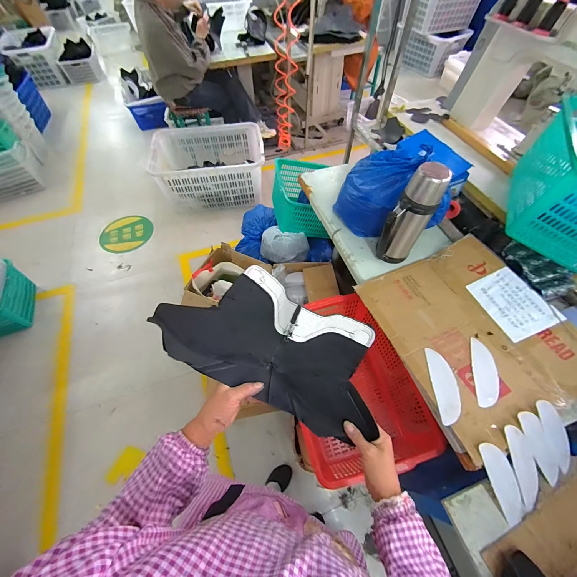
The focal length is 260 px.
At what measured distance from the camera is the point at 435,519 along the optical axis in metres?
1.05

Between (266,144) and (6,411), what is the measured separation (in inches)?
106.25

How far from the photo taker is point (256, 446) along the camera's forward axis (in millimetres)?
1234

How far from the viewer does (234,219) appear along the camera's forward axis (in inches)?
83.06

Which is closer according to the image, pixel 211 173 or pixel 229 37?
pixel 211 173

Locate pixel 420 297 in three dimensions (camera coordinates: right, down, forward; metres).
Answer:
(0.430, 0.031, 0.853)

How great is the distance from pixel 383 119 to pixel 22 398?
2.54 m

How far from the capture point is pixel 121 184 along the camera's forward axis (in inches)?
90.80

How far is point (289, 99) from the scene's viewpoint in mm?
2184

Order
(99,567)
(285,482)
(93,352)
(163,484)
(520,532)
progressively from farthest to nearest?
(93,352) > (285,482) > (520,532) > (163,484) > (99,567)

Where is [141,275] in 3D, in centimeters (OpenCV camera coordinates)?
(-105.3, -9.5, 186.7)

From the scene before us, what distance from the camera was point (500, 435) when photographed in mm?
623

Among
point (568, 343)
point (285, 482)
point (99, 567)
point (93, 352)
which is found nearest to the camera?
point (99, 567)

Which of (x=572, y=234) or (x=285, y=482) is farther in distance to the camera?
(x=285, y=482)

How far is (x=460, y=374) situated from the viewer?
70.9 centimetres

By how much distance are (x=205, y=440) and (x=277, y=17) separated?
269.9 cm

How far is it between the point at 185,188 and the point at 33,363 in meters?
1.45

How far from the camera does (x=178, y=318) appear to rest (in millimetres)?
462

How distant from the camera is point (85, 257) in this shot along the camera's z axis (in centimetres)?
190.1

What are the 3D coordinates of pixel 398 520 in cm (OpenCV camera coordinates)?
(16.1, 33.8, 38.0)

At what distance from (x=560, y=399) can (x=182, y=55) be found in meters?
2.59

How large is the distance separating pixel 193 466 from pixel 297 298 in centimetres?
105.8
